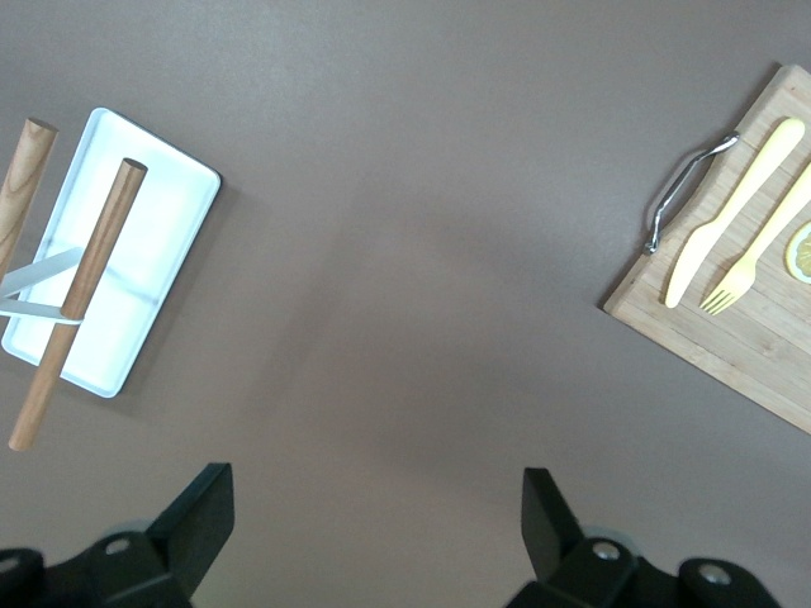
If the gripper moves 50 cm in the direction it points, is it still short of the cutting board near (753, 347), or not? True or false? false
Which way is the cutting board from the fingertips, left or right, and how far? right: 32.8 cm
